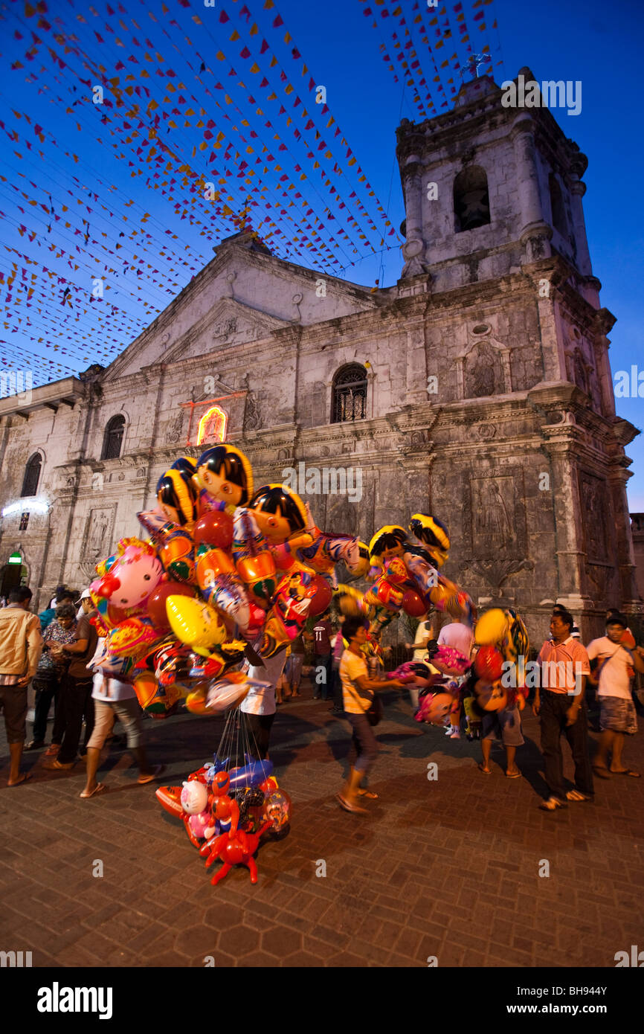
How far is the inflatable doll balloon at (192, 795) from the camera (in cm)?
321.9
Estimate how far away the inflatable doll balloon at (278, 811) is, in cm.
348.0
